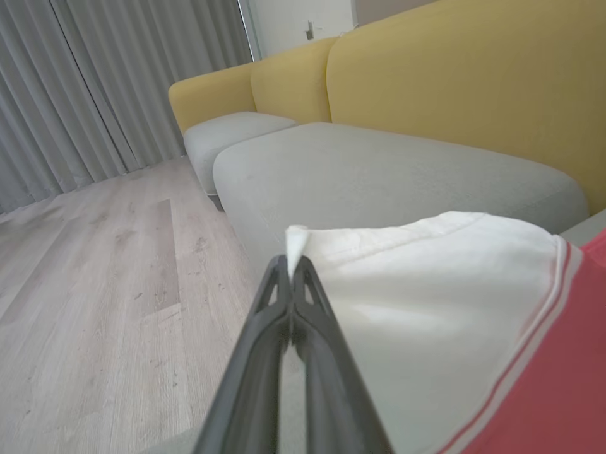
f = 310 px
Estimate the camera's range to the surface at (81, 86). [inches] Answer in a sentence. I'd say 104.6 inches.
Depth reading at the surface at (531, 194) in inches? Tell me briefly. Close to 20.6 inches.
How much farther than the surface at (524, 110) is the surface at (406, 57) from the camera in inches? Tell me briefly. About 10.7 inches.
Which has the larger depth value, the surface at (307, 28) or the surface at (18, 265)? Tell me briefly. Looks like the surface at (307, 28).
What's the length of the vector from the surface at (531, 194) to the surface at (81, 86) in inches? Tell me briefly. approx 134.2 inches
